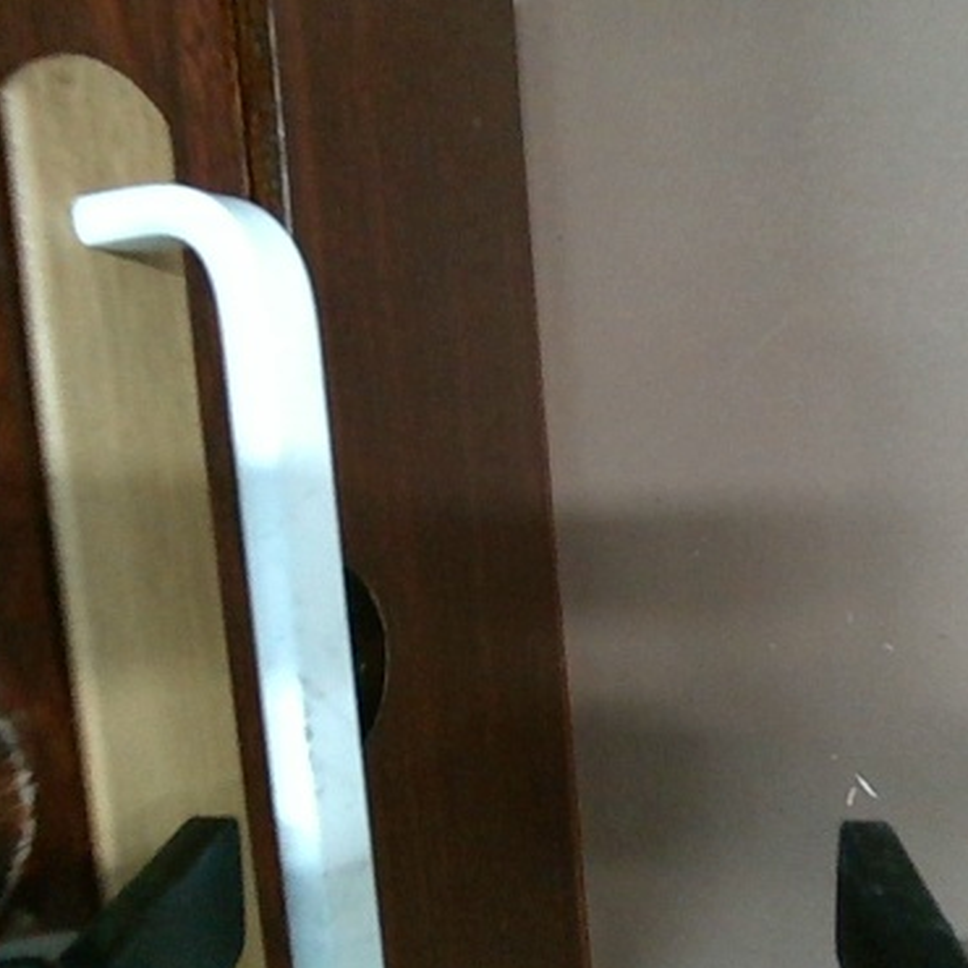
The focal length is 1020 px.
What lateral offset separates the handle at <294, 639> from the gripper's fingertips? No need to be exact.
3 cm to the left
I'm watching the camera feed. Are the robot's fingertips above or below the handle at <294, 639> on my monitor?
below
